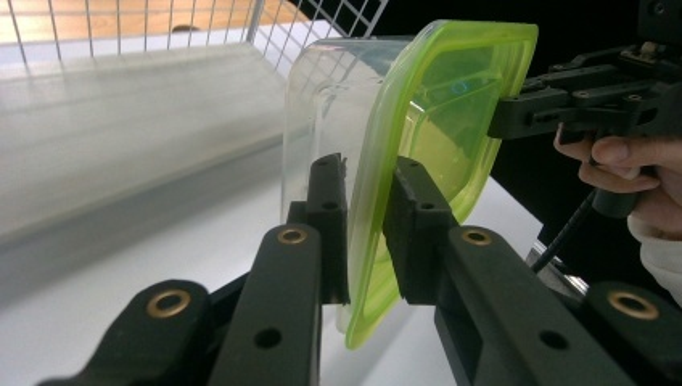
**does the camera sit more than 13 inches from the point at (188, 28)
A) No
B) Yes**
B

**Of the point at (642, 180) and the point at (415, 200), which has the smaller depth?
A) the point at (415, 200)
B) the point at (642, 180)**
A

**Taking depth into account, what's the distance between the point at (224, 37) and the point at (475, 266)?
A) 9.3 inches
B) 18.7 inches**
B

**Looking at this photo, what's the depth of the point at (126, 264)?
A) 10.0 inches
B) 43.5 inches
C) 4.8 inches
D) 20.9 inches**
A

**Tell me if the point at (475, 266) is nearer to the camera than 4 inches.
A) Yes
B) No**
A

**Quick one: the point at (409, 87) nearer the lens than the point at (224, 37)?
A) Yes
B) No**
A

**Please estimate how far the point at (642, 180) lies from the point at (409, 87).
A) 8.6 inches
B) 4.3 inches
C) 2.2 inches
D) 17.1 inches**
A

